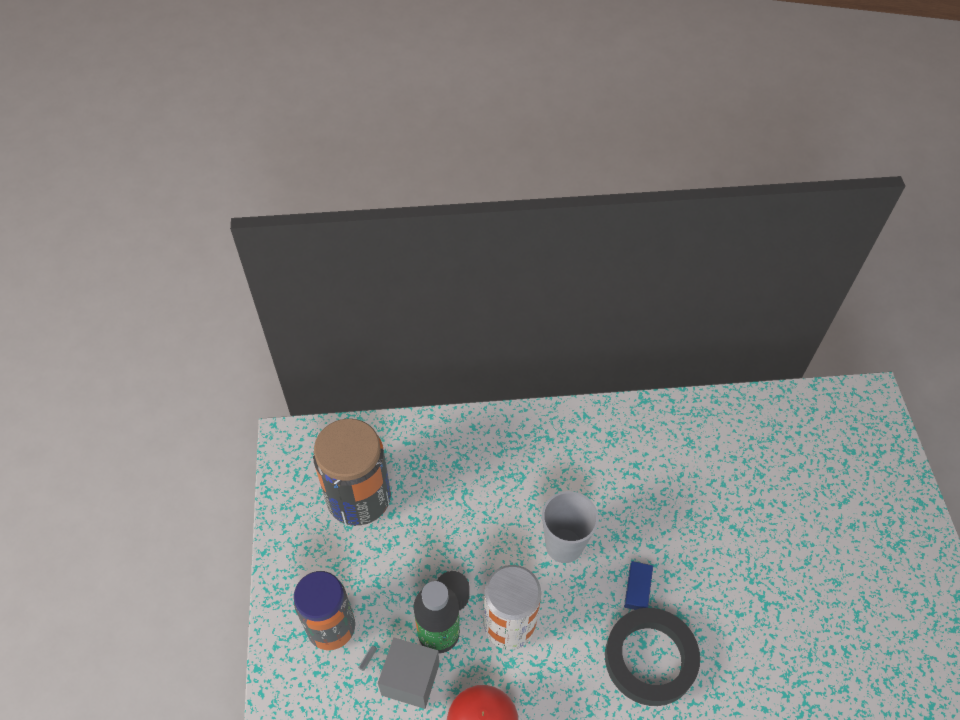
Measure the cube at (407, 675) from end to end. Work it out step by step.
Actual size ≈ 6.7 cm
Edges: (400, 700), (417, 644)
Size in pixels = √((417 - 400)² + (700 - 644)²) = 59 px
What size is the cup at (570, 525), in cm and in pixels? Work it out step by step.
Actual size ≈ 9.3 cm
Edges: (570, 491), (570, 562)
Size in pixels = 562 - 491 = 71 px
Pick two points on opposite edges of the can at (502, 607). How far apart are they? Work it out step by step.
Actual size ≈ 6.2 cm
Edges: (484, 607), (538, 607)
Size in pixels = 538 - 484 = 54 px
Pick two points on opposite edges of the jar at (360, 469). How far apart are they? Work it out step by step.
Actual size ≈ 8.3 cm
Edges: (319, 478), (385, 465)
Size in pixels = √((385 - 319)² + (478 - 465)²) = 67 px
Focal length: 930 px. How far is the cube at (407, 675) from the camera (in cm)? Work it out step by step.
Depth = focal length × actual size / size in pixels = 930 × 6.7 / 59 = 105.6 cm
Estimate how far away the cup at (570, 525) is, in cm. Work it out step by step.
Depth = focal length × actual size / size in pixels = 930 × 9.3 / 71 = 121.8 cm
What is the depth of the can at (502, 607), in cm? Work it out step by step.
Depth = focal length × actual size / size in pixels = 930 × 6.2 / 54 = 106.8 cm
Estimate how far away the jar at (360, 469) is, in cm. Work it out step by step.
Depth = focal length × actual size / size in pixels = 930 × 8.3 / 67 = 115.2 cm
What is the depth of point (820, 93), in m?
2.664
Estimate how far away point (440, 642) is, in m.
1.123
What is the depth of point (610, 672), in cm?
113.4
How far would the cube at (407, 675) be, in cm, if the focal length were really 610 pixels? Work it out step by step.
Depth = focal length × actual size / size in pixels = 610 × 6.7 / 59 = 69.3 cm
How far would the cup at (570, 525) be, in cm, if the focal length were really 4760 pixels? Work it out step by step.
Depth = focal length × actual size / size in pixels = 4760 × 9.3 / 71 = 623.5 cm
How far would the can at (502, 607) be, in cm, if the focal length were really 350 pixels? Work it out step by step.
Depth = focal length × actual size / size in pixels = 350 × 6.2 / 54 = 40.2 cm
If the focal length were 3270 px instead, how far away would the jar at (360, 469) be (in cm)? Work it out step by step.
Depth = focal length × actual size / size in pixels = 3270 × 8.3 / 67 = 405.1 cm
